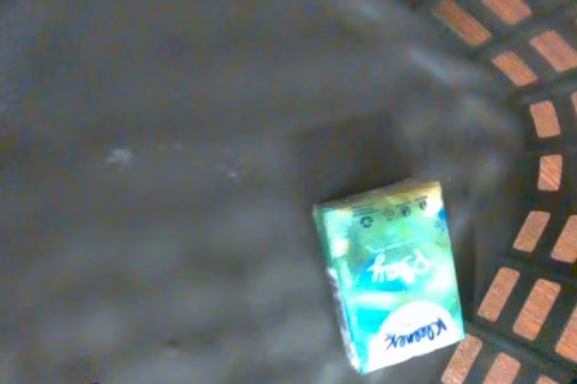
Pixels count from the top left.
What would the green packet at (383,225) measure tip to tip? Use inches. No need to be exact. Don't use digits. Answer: three inches
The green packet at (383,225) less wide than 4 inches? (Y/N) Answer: Y
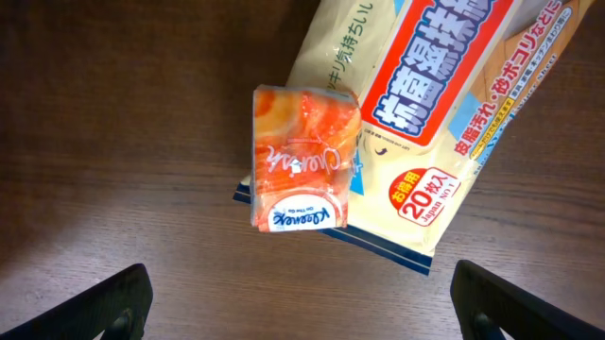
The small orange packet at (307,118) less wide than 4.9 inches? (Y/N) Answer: Y
